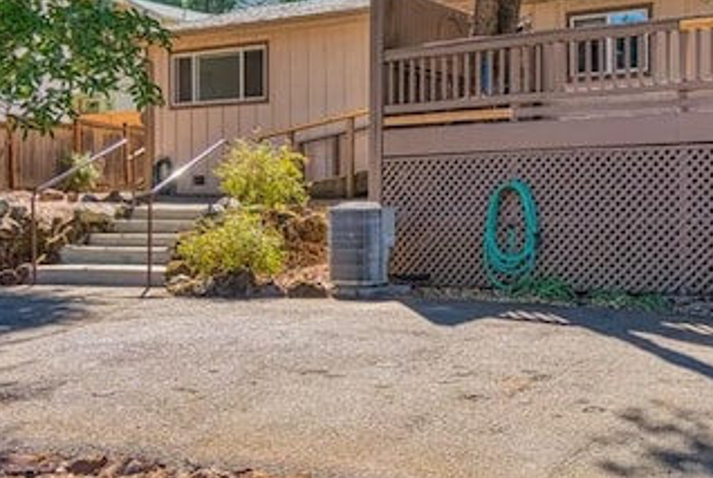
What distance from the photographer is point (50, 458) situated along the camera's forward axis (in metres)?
3.55

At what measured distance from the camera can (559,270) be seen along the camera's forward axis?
771 cm

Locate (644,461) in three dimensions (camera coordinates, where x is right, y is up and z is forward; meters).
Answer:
(1.12, -0.87, 3.13)

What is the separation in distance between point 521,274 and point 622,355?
2.94 meters

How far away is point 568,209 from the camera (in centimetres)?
768

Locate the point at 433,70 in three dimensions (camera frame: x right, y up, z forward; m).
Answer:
(0.85, 1.82, 8.94)

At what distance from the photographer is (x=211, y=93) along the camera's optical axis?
49.3 feet

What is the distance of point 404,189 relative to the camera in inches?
350

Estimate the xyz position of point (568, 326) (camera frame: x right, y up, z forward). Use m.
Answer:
(1.59, -0.66, 6.09)

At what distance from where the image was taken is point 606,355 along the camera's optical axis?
198 inches

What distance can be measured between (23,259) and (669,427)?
865 centimetres

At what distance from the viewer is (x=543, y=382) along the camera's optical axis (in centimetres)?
441

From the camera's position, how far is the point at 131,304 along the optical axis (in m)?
7.94

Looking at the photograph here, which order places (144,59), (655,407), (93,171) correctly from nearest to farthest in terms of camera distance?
1. (144,59)
2. (655,407)
3. (93,171)

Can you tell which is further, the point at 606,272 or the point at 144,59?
the point at 606,272

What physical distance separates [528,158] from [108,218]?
17.9ft

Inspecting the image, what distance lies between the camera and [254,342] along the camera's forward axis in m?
5.72

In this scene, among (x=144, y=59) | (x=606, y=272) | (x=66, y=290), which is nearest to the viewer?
(x=144, y=59)

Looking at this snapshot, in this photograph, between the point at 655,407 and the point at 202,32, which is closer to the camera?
the point at 655,407

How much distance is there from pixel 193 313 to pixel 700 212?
173 inches

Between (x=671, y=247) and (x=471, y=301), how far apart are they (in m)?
1.88

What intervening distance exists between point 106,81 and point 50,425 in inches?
65.9

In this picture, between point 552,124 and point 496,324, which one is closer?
point 496,324
